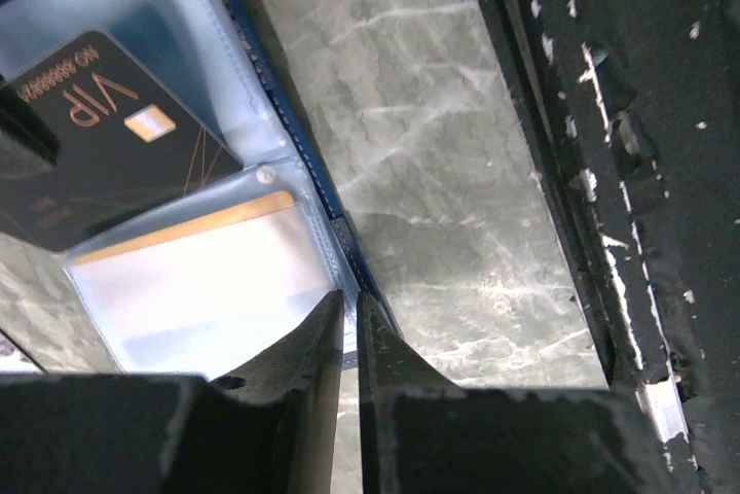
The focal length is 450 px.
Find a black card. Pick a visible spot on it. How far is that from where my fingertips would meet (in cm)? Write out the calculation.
Where the fingertips would meet: pixel (350, 302), depth ≈ 14.9 cm
Black card: pixel (141, 154), depth ≈ 12.7 cm
Forward = object depth − fingertip depth = 12.7 − 14.9 = -2.2 cm
Right of the fingertips ≈ -5.9 cm
Down from the fingertips ≈ -4.5 cm
Straight-line distance = √(forward² + right² + down²) = √((-2.2)² + (-5.9)² + (-4.5)²) = 7.7 cm
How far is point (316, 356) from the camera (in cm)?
9.0
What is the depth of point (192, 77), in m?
0.130
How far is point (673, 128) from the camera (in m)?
0.119
